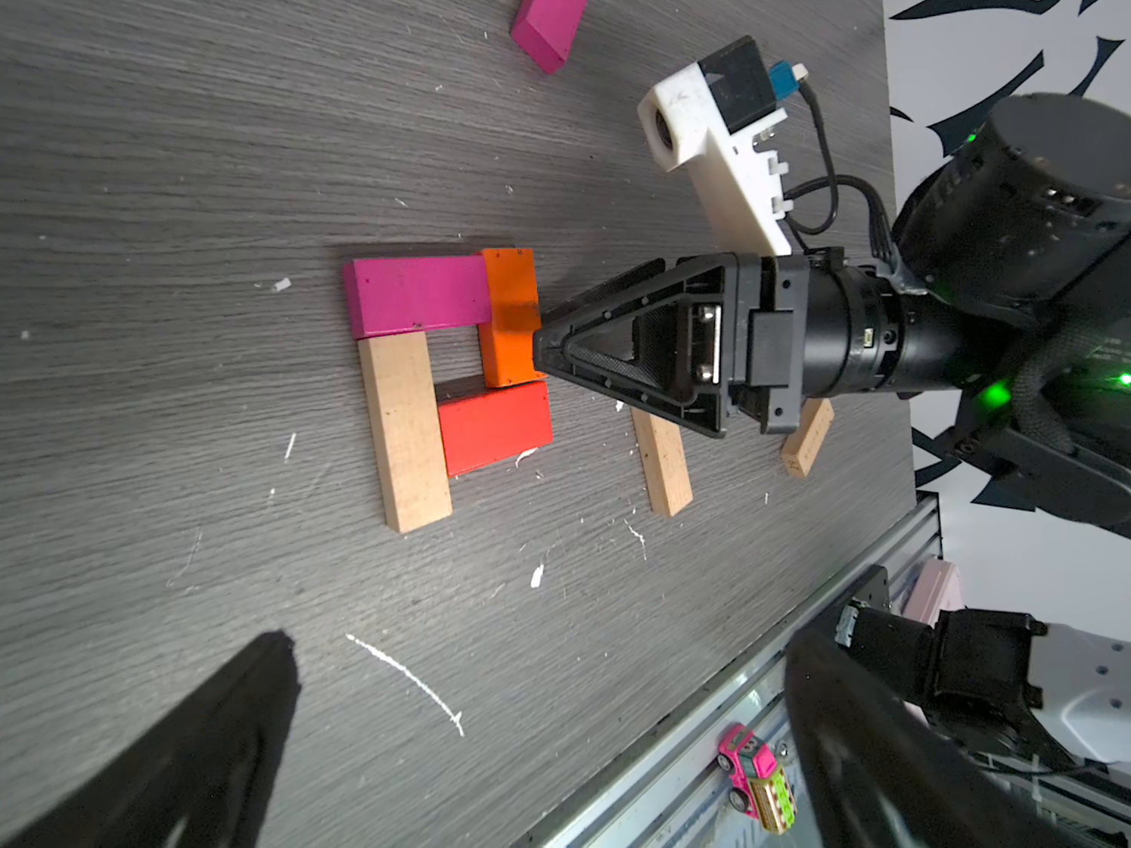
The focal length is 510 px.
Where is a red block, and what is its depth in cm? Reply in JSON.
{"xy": [493, 423], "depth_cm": 23.2}
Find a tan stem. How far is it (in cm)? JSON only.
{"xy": [405, 427], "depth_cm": 20.5}
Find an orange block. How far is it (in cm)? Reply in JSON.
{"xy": [511, 317], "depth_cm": 23.9}
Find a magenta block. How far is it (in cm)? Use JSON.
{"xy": [417, 295], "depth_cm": 20.9}
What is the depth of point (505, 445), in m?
0.24
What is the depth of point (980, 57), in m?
0.59
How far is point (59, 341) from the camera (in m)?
0.15
